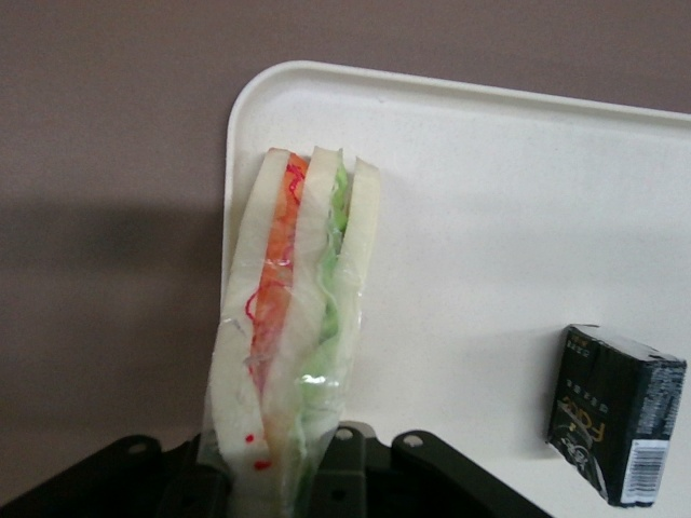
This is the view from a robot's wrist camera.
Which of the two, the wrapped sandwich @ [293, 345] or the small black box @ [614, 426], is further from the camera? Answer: small black box
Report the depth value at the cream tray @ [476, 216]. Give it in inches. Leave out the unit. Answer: 8.6
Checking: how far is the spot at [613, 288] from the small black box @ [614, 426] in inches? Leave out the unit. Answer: 3.1
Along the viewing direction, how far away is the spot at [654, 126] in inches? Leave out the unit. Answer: 8.9
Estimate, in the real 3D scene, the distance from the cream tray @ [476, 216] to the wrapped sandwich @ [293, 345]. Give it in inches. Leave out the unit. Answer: 5.3
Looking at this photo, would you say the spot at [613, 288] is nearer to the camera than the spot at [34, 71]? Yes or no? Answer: no
